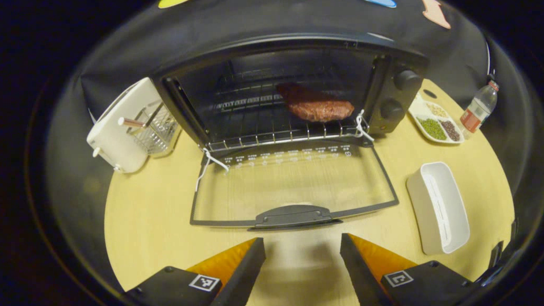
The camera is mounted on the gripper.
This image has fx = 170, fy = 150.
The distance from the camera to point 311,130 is 24 cm.
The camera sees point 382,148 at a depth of 25 cm.
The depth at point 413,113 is 27 cm.
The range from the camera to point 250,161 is 28 cm.
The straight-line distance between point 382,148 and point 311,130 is 14 cm.
